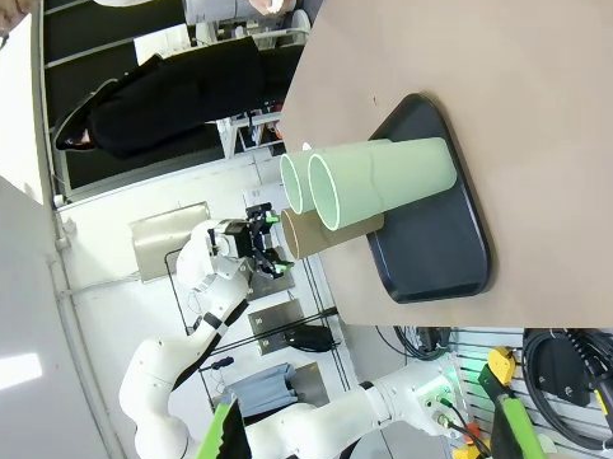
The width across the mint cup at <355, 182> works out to 7 cm.
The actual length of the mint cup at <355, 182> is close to 17 cm.
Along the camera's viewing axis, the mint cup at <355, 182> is 47 cm out.
